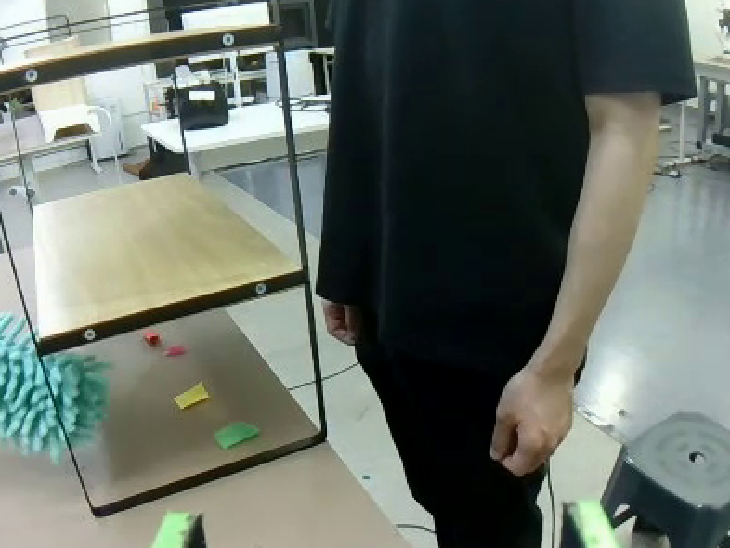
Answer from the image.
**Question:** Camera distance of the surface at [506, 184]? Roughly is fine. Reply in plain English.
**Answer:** Looking through the camera, the surface at [506, 184] is about 0.59 m away.

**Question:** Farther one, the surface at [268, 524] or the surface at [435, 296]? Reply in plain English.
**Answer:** Comparing how far the surface at [268, 524] and the surface at [435, 296] are from the camera, the farther is the surface at [435, 296].

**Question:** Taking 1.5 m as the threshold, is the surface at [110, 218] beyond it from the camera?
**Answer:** No

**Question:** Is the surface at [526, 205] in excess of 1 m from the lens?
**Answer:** No

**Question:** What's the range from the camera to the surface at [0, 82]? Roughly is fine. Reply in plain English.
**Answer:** The estimated depth of the surface at [0, 82] from the camera is 0.36 m.

